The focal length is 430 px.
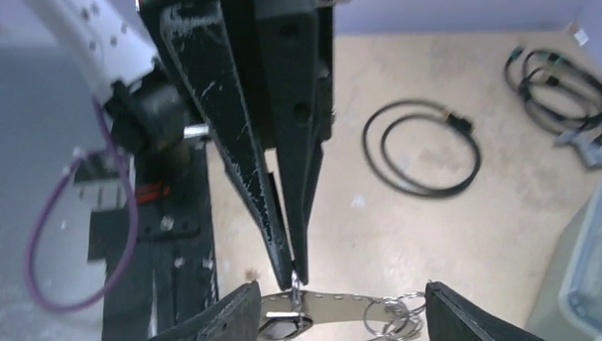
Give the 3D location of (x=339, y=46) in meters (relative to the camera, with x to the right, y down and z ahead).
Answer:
(0.068, -0.210, 0.741)

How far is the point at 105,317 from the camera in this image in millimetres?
443

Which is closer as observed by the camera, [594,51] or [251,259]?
[251,259]

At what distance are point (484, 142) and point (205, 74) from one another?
0.553 meters

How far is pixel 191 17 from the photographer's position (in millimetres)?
156

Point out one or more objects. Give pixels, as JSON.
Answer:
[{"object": "keyring", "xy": [332, 299]}]

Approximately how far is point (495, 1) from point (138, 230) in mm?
722

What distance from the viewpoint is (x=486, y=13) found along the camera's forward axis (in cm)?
80.1

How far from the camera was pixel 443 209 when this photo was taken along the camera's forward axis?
0.546 meters

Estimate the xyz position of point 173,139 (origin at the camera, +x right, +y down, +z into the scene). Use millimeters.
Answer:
(-130, -31, 463)

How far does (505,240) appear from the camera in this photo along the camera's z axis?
521 millimetres

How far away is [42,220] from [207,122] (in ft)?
1.368

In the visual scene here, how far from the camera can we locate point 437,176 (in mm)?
579

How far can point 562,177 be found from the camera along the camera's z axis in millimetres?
589

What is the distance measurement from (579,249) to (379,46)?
1.581 ft

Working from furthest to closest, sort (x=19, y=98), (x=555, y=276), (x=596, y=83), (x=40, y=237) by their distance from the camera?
(x=596, y=83), (x=19, y=98), (x=40, y=237), (x=555, y=276)

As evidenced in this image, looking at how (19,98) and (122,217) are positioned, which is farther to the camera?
(19,98)

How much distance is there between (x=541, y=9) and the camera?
81.4cm
